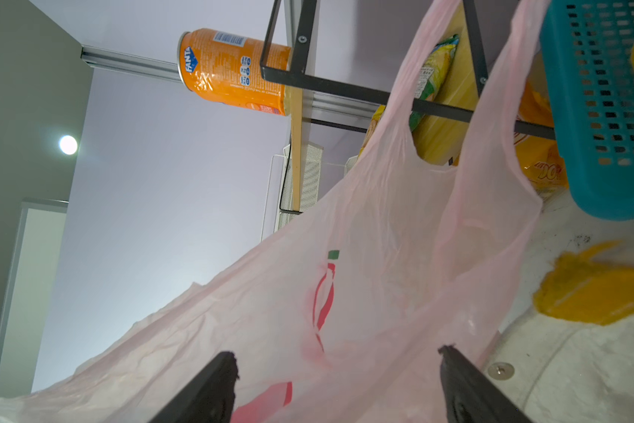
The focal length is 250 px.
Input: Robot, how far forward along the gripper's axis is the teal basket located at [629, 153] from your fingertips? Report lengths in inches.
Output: 5.5in.
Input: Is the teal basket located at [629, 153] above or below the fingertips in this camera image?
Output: Above.
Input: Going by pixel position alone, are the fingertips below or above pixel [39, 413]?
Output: Above.
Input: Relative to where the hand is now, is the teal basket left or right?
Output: Right.
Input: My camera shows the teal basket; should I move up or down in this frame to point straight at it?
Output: Up.
